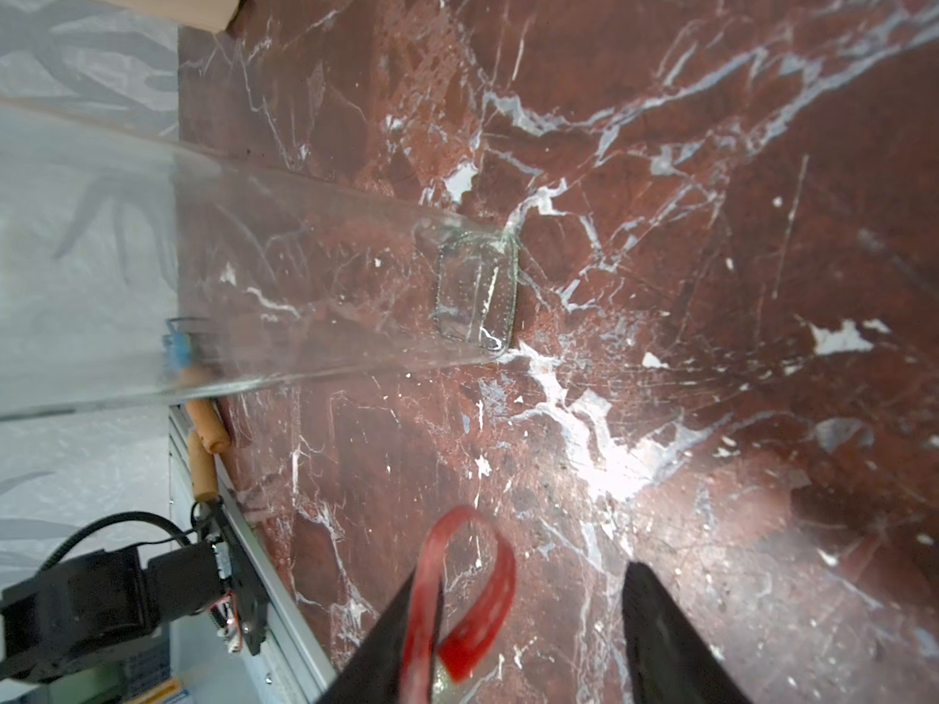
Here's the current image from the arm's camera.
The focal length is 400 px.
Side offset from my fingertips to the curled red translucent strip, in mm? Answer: left 11 millimetres
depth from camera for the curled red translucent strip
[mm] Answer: 69 millimetres
